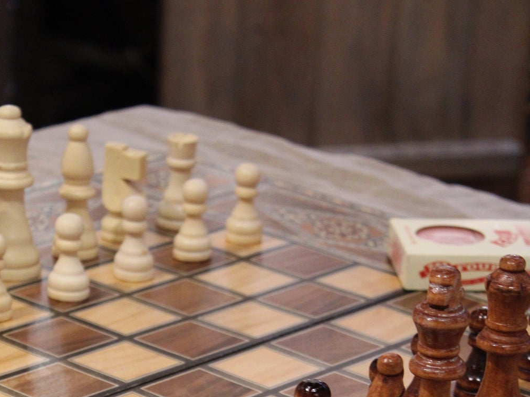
**Depth of the white chess piece at (12, 193) from the viewer in mm? Answer in JSON.**
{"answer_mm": 878}

